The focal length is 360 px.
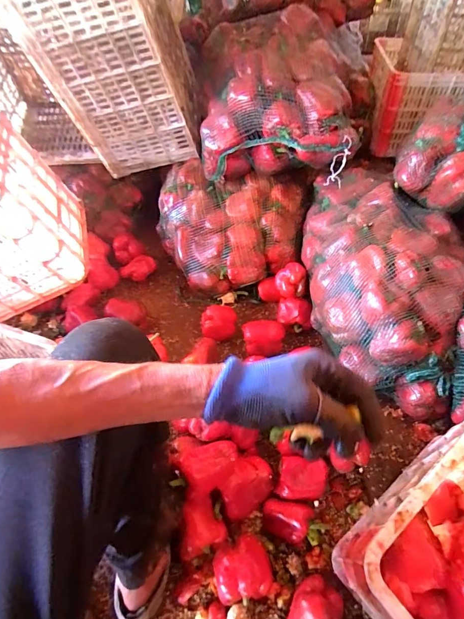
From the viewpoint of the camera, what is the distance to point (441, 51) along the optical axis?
3.931 ft

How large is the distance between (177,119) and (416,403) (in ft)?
3.280

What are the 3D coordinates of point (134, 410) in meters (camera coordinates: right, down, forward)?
(-0.085, 0.091, 0.324)

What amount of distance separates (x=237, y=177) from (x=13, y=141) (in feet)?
1.862

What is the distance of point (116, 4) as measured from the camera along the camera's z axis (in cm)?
86.0

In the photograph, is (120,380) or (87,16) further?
(87,16)

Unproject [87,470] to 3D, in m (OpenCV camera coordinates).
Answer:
(-0.140, 0.160, 0.359)

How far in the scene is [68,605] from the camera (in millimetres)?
331

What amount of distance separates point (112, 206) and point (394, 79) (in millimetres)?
1081

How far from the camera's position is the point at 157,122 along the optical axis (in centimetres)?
110.8

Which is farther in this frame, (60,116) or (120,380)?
(60,116)

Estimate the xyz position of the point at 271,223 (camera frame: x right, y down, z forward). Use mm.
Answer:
(118, -235, 1022)

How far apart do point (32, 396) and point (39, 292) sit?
730mm

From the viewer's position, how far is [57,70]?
3.167 feet

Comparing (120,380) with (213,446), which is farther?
(213,446)

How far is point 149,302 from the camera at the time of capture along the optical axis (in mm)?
1114

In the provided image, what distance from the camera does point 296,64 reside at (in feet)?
3.401

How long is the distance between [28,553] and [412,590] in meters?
0.411

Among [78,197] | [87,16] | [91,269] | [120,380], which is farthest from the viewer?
[78,197]

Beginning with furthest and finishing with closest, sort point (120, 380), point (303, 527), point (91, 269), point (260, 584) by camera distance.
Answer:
point (91, 269) > point (303, 527) > point (260, 584) > point (120, 380)

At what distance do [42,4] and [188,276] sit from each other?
0.647m

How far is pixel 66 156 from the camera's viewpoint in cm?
125.1

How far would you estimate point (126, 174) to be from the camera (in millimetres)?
1277
